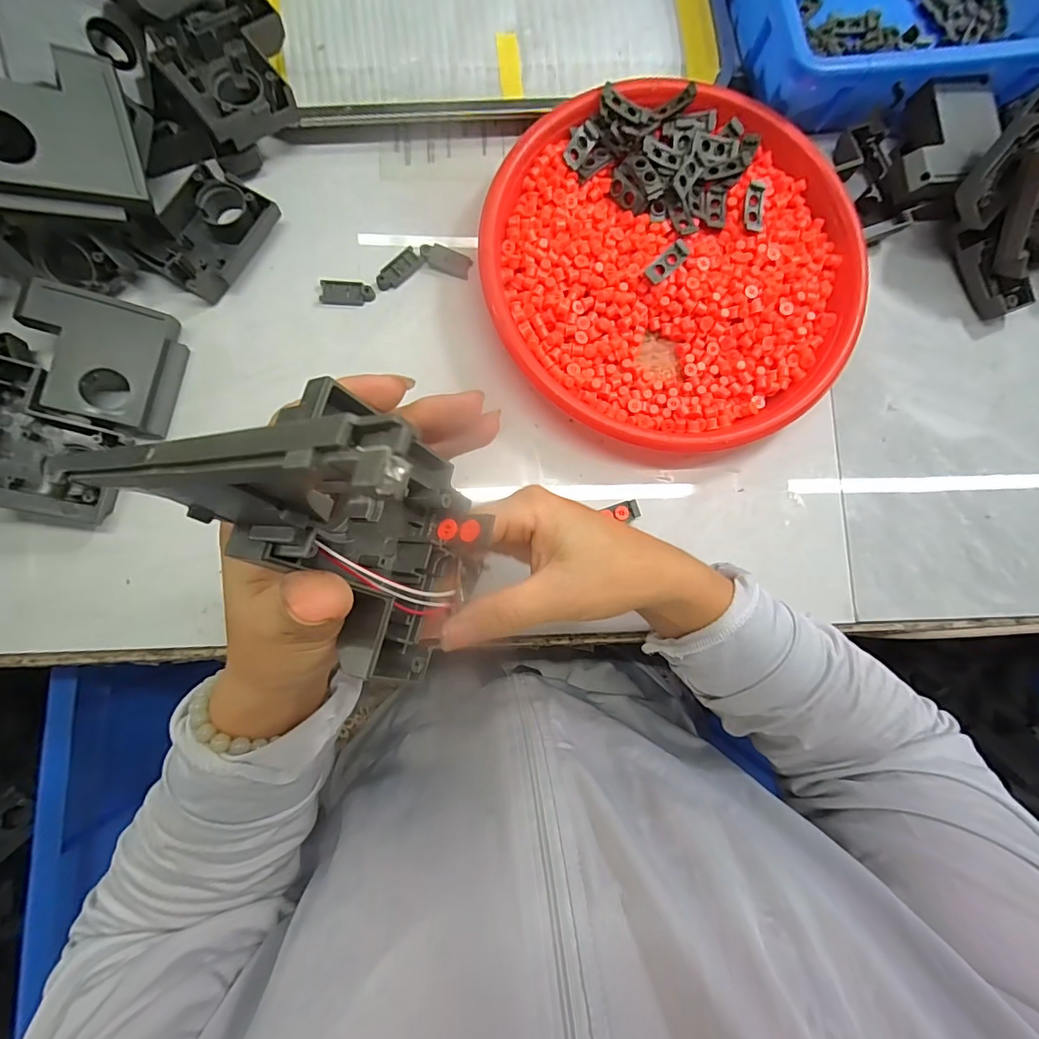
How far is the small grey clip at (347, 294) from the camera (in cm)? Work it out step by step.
Edge pixels: (319, 292), (376, 294)
Actual size ≈ 3.9 cm
Size in pixels = √((376 − 319)² + (294 − 292)²) = 57 px
Focal length ≈ 480 px
Depth = focal length × actual size / size in pixels = 480 × 3.9 / 57 = 32.8 cm
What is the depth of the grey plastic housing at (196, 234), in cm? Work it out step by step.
Edge pixels: (235, 178), (168, 281)
Actual size ≈ 8.1 cm
Size in pixels = √((235 − 168)² + (281 − 178)²) = 123 px
Depth = focal length × actual size / size in pixels = 480 × 8.1 / 123 = 31.6 cm
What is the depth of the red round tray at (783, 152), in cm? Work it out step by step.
Edge pixels: (478, 267), (869, 267)
Actual size ≈ 26.7 cm
Size in pixels = 869 − 478 = 391 px
Depth = focal length × actual size / size in pixels = 480 × 26.7 / 391 = 32.8 cm
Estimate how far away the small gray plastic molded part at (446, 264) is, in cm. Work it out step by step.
Edge pixels: (419, 249), (471, 268)
Actual size ≈ 3.8 cm
Size in pixels = √((471 − 419)² + (268 − 249)²) = 55 px
Depth = focal length × actual size / size in pixels = 480 × 3.8 / 55 = 33.2 cm
